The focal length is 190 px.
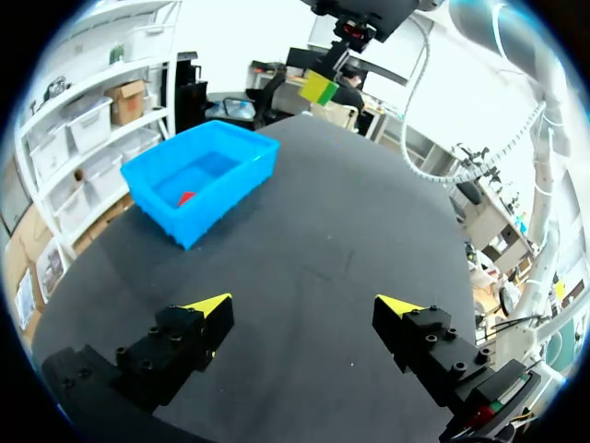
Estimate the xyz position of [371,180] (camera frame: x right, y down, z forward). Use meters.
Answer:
(0.175, -0.117, 0.473)

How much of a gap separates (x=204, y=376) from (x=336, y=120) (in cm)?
190.2

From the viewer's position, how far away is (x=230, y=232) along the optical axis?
257 millimetres

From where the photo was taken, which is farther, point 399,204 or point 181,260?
point 399,204

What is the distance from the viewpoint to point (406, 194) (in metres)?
0.486

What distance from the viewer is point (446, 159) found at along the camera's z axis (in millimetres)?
2044

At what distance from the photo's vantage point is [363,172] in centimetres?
49.2

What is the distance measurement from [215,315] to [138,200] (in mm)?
249

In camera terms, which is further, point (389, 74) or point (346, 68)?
point (389, 74)

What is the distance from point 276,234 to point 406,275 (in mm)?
225

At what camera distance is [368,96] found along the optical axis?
2.222 m

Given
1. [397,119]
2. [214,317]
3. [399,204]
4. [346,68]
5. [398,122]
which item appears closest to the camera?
[214,317]

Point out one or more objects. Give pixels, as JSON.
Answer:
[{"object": "red cube", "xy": [186, 198]}]

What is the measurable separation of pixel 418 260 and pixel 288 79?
2714mm

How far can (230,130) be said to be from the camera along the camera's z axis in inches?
12.91

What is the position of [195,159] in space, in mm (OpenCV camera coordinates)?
(-218, -135, 336)

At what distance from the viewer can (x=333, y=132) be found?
65.5cm

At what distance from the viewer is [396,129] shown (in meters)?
2.276
